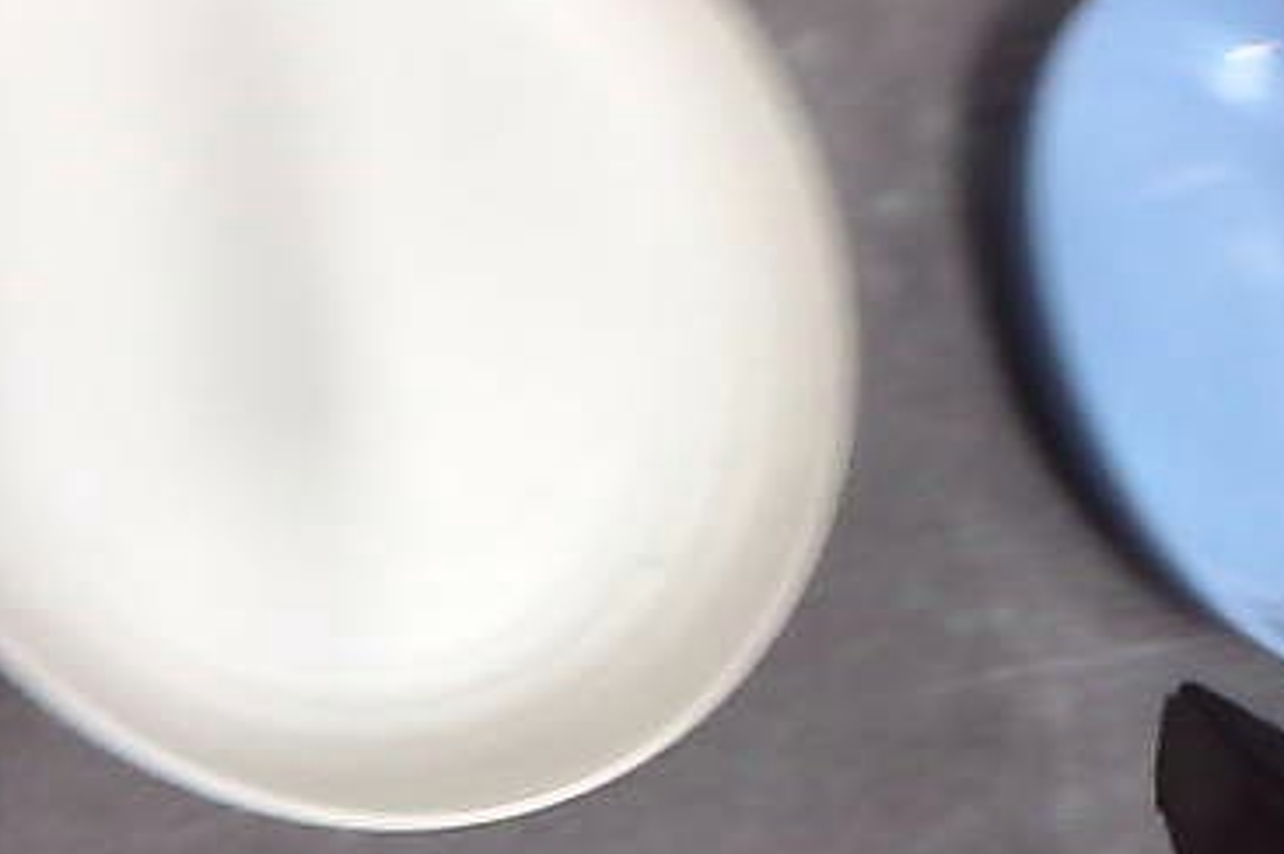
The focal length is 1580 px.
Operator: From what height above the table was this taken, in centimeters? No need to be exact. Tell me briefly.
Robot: It's 26 cm up.
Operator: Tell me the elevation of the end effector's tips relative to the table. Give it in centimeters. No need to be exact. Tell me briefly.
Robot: I'd estimate 16 cm.
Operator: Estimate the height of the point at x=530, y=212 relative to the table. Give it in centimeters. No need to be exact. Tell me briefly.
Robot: Its height is 0 cm.
